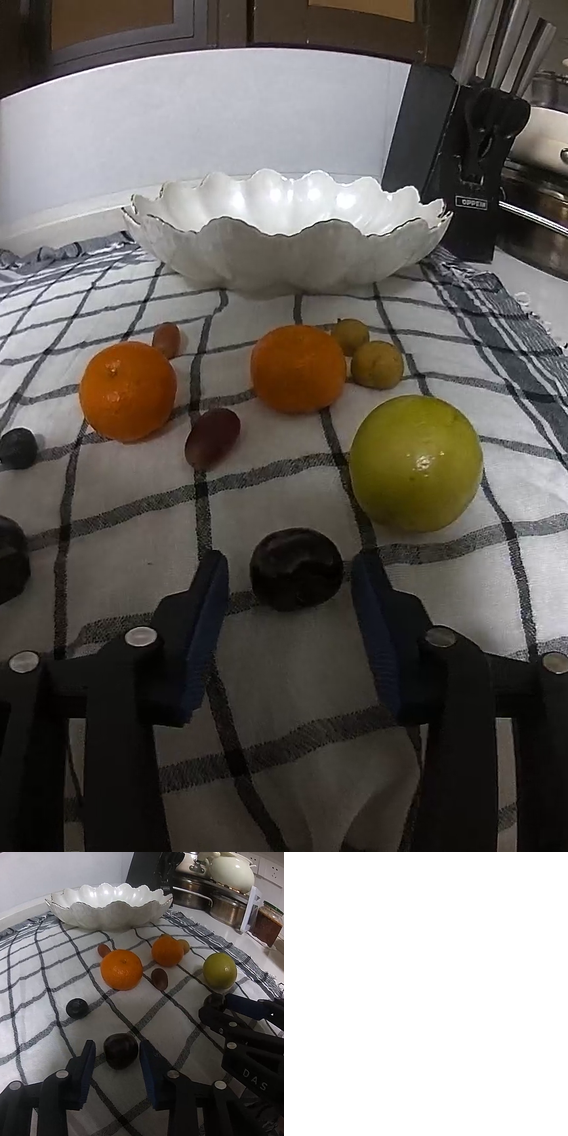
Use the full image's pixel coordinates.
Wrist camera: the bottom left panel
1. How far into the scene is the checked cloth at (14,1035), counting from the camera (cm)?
About 12.3 cm.
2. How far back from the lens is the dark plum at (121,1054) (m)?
It's 0.110 m away.
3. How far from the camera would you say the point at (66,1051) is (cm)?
Maybe 12.4 cm.
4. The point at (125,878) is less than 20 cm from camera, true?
No.
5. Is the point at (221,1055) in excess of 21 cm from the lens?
No.
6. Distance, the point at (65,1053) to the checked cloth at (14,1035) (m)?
roughly 0.065 m
